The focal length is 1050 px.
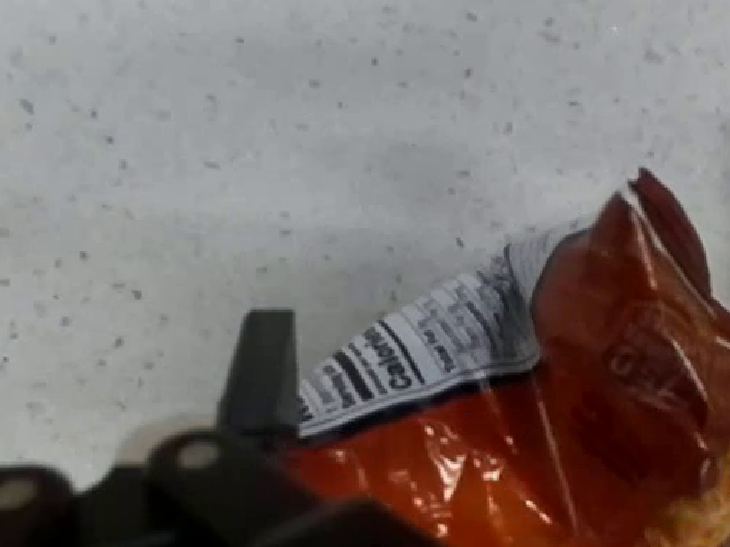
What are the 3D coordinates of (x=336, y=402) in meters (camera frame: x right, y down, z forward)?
(-0.006, 0.030, 0.245)

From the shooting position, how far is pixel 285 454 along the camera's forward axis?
0.453 ft

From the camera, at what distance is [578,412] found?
0.229 meters

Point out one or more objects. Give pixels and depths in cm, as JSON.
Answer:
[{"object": "red bag", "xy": [545, 428], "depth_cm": 23.5}]

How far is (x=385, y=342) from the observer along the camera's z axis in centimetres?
24.9

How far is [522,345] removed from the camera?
0.243 meters

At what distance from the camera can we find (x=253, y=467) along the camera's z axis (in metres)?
0.115

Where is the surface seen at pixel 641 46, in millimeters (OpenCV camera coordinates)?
(60, -49, 225)

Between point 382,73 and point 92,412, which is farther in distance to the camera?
point 92,412

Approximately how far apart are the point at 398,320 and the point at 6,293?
9.7cm

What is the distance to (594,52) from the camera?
226 millimetres

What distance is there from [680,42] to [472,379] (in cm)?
8.8

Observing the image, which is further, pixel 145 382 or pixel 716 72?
pixel 145 382

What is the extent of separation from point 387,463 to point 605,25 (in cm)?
10.7

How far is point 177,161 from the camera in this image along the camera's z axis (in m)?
0.244

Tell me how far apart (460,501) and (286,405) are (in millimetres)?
103

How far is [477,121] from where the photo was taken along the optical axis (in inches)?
9.23
